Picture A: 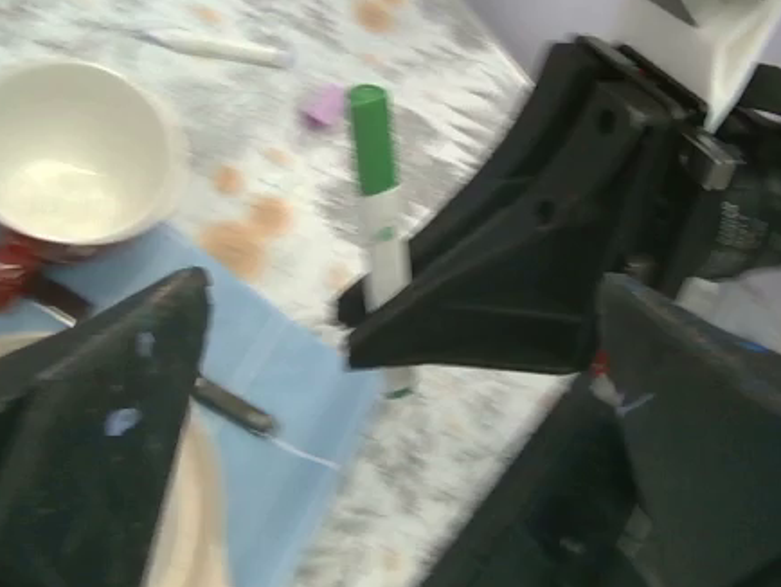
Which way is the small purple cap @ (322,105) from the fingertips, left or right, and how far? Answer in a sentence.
My estimate is 69 millimeters left.
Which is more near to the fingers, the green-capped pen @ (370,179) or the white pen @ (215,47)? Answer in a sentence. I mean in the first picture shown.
The green-capped pen is closer.
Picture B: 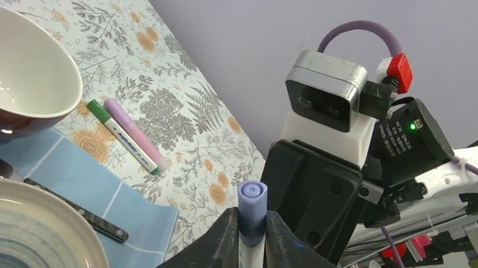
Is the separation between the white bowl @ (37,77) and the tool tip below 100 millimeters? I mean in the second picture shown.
nope
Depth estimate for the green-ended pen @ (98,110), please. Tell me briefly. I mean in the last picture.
Somewhere near 402 millimeters.
